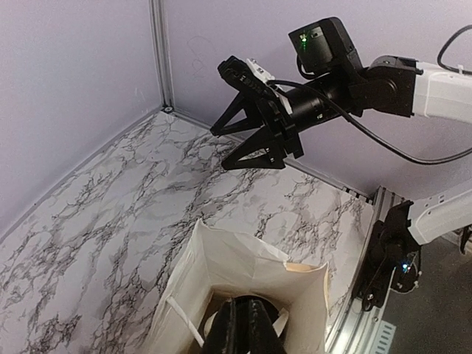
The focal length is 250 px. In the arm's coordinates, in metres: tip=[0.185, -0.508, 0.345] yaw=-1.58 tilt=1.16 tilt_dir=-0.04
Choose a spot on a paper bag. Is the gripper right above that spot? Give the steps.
Paper bag: at (223, 262)
Spot straight below the gripper: (229, 352)
Offset right in the picture ≈ -0.010 m
Offset up in the picture ≈ 0.079 m
Picture right, in the arm's axes = (cos(yaw), sin(yaw)) = (cos(-1.58), sin(-1.58)) = (-0.009, -1.000)
Picture up, in the arm's axes = (-sin(yaw), cos(yaw)) = (1.000, -0.009)
Move = offset right × picture right + offset up × picture up = -0.010 × (-0.009, -1.000) + 0.079 × (1.000, -0.009) = (0.079, 0.009) m
Target = tip + move = (0.185, -0.508) + (0.079, 0.009) = (0.264, -0.499) m
Length of the move = √(0.079² + 0.009²) = 0.080 m
Lined up (within 0.02 m)? 0.080 ≥ 0.02, so no
